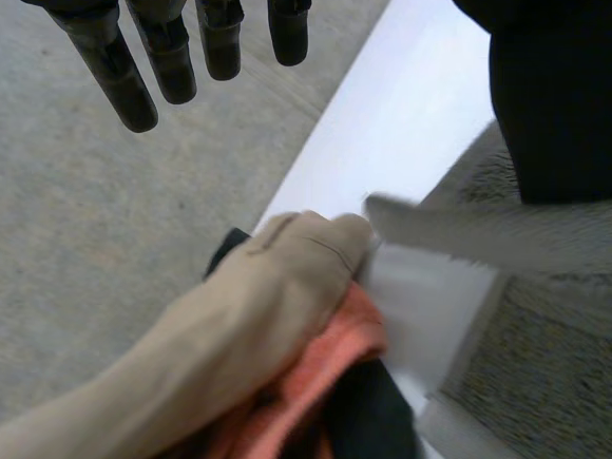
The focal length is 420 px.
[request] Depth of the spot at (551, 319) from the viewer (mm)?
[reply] The depth is 160 mm.
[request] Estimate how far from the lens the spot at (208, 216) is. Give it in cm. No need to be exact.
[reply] Somewhere near 55 cm.
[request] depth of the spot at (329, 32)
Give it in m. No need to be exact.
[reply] 0.58 m from the camera.
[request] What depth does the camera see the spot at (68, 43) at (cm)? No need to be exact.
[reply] 47 cm from the camera.
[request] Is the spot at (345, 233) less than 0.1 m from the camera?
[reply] no
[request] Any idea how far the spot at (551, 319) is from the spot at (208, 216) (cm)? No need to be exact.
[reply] Straight line: 45 cm.
